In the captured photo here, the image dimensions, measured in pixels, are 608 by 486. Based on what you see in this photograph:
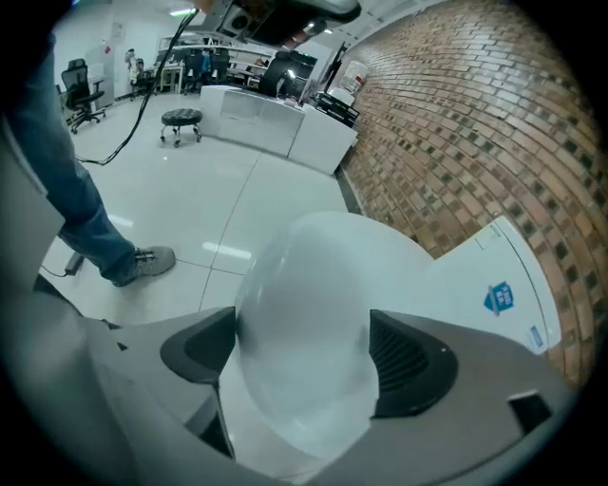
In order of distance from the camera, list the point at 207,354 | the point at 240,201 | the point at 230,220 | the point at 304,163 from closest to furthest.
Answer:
the point at 207,354 < the point at 230,220 < the point at 240,201 < the point at 304,163

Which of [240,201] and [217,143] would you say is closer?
[240,201]

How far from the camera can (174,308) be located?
14.28 inches

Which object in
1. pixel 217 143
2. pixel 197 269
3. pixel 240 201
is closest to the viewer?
pixel 197 269

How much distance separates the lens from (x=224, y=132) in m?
1.014

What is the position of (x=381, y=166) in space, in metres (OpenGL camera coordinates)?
(0.589, 0.524, -0.864)

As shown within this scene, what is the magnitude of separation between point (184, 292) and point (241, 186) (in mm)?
662

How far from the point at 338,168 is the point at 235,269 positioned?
145.2 centimetres

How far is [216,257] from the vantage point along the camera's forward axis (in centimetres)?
52.9

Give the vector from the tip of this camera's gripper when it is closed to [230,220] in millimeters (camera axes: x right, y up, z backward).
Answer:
(-324, 149, -548)

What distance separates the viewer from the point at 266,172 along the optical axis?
1.008 meters

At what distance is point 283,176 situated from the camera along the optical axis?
106.6cm

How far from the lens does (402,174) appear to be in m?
0.692

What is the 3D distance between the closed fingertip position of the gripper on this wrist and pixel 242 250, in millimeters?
544

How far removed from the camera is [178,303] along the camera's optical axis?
14.90 inches

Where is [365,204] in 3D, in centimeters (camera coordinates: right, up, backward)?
(49.1, 26.4, -97.6)

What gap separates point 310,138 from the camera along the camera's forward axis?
3.682 feet

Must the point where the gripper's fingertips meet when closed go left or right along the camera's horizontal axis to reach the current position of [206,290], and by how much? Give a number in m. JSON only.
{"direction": "left", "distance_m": 0.321}

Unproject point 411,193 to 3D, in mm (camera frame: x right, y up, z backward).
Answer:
(603, 251, -622)

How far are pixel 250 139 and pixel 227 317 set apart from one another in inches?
57.42

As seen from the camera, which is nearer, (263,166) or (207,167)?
(207,167)

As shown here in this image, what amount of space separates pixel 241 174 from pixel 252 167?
0.449ft

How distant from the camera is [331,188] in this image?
1269 mm

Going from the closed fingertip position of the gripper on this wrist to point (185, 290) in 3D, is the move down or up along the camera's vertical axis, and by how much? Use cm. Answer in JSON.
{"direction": "down", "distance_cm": 12.6}

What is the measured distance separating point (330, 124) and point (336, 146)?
0.715 feet

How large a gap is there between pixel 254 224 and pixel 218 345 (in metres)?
0.676

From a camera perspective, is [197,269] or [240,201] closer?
[197,269]
